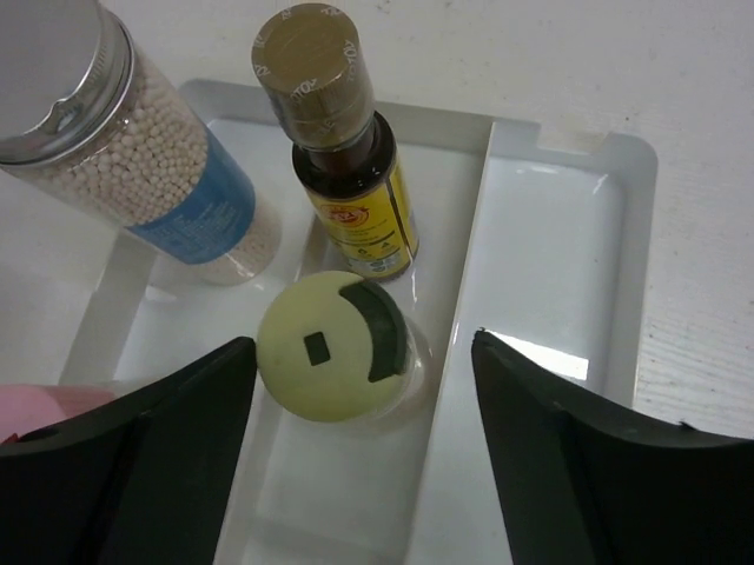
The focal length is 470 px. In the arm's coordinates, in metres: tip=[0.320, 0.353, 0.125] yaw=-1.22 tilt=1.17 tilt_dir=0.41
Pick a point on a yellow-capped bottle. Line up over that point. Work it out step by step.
Yellow-capped bottle: pixel (330, 347)
Going straight down, the gripper lands at: (363, 346)
Error right in the image ≈ -0.009 m
Error up in the image ≈ -0.002 m
Image right, in the arm's axes = (cos(yaw), sin(yaw)) = (cos(-1.22), sin(-1.22)) = (0.344, -0.939)
Image up, in the arm's axes = (-sin(yaw), cos(yaw)) = (0.939, 0.344)
Move = error right · image right + error up · image up = -0.009 · (0.344, -0.939) + (-0.002) · (0.939, 0.344) = (-0.005, 0.008) m
Target = tip + move = (0.320, 0.353) + (-0.005, 0.008) = (0.315, 0.361) m
Length of the move = √((-0.005)² + 0.008²) = 0.009 m
Lined up to begin with (within 0.02 m)? 0.009 < 0.02, so yes
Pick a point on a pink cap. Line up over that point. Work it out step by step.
Pink cap: pixel (35, 400)
Going straight down, the gripper lands at: (363, 346)
Error right in the image ≈ -0.105 m
Error up in the image ≈ -0.017 m
Image right, in the arm's axes = (cos(yaw), sin(yaw)) = (cos(-1.22), sin(-1.22)) = (0.344, -0.939)
Image up, in the arm's axes = (-sin(yaw), cos(yaw)) = (0.939, 0.344)
Move = error right · image right + error up · image up = -0.105 · (0.344, -0.939) + (-0.017) · (0.939, 0.344) = (-0.052, 0.093) m
Target = tip + move = (0.320, 0.353) + (-0.052, 0.093) = (0.268, 0.446) m
Length of the move = √((-0.052)² + 0.093²) = 0.107 m
Lined up to begin with (within 0.02 m)? 0.107 ≥ 0.02, so no
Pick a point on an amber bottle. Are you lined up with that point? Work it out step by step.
Amber bottle: pixel (354, 200)
Going straight down, the gripper lands at: (363, 346)
Error right in the image ≈ -0.003 m
Error up in the image ≈ 0.050 m
Image right, in the arm's axes = (cos(yaw), sin(yaw)) = (cos(-1.22), sin(-1.22)) = (0.344, -0.939)
Image up, in the arm's axes = (-sin(yaw), cos(yaw)) = (0.939, 0.344)
Move = error right · image right + error up · image up = -0.003 · (0.344, -0.939) + 0.050 · (0.939, 0.344) = (0.046, 0.020) m
Target = tip + move = (0.320, 0.353) + (0.046, 0.020) = (0.366, 0.373) m
Length of the move = √(0.046² + 0.020²) = 0.050 m
Lined up (within 0.02 m)? 0.050 ≥ 0.02, so no
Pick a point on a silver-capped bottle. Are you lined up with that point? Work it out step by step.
Silver-capped bottle: pixel (177, 188)
Going straight down, the gripper lands at: (363, 346)
Error right in the image ≈ -0.070 m
Error up in the image ≈ 0.061 m
Image right, in the arm's axes = (cos(yaw), sin(yaw)) = (cos(-1.22), sin(-1.22)) = (0.344, -0.939)
Image up, in the arm's axes = (-sin(yaw), cos(yaw)) = (0.939, 0.344)
Move = error right · image right + error up · image up = -0.070 · (0.344, -0.939) + 0.061 · (0.939, 0.344) = (0.033, 0.087) m
Target = tip + move = (0.320, 0.353) + (0.033, 0.087) = (0.353, 0.440) m
Length of the move = √(0.033² + 0.087²) = 0.093 m
Lined up (within 0.02 m)? 0.093 ≥ 0.02, so no
